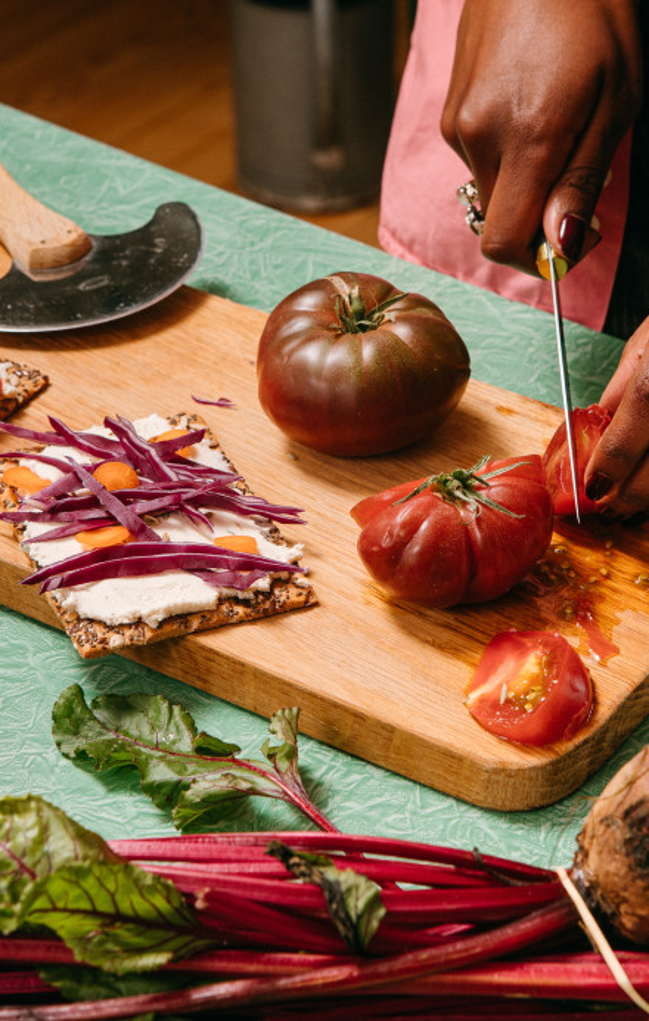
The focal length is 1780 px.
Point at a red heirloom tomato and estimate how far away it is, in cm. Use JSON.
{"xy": [359, 366], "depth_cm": 78.0}
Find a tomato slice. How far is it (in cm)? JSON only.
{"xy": [530, 688], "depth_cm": 68.0}
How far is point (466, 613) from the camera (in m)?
0.732
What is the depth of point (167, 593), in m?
0.715
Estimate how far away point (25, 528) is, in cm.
75.0
